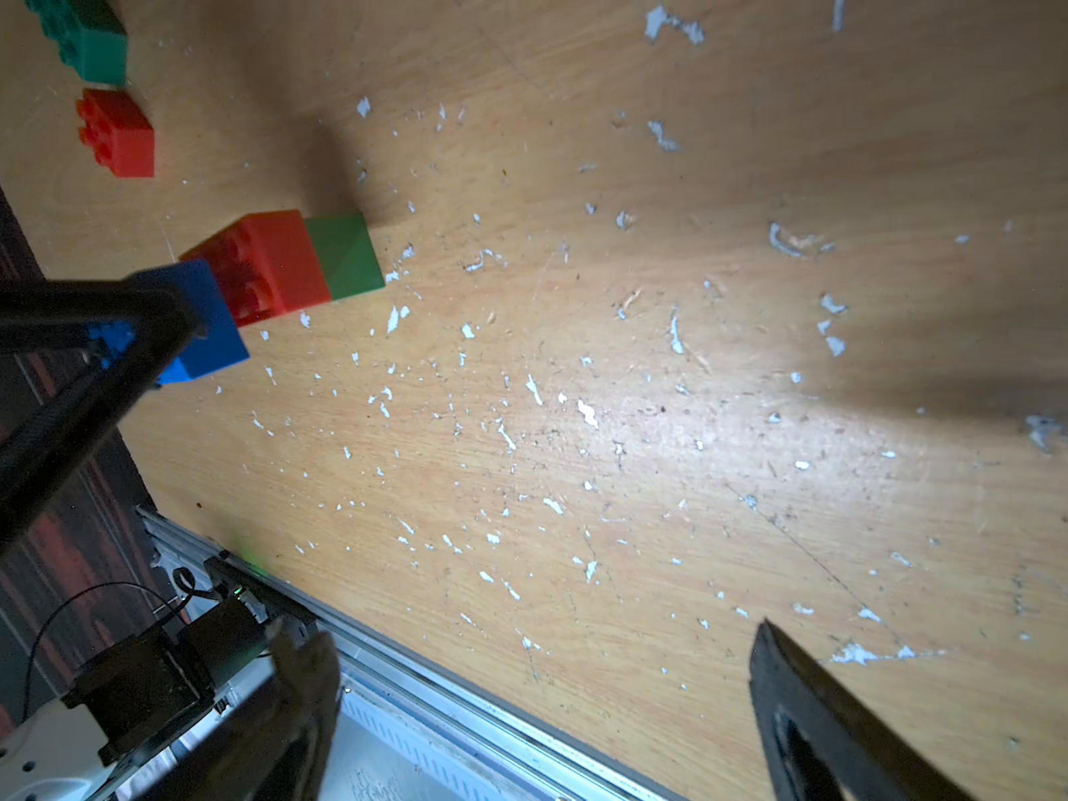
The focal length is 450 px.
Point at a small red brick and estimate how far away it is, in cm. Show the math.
Position in the image: (117, 131)
Edge pixels: (79, 133), (154, 133)
Span in pixels = 154 - 79 = 75 px
Actual span ≈ 4.4 cm
Distance from the camera = focal length * actual span / span in pixels = 450 * 4.4 / 75 = 26.4 cm
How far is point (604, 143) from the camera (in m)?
0.135
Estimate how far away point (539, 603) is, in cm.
23.0
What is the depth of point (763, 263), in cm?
12.4
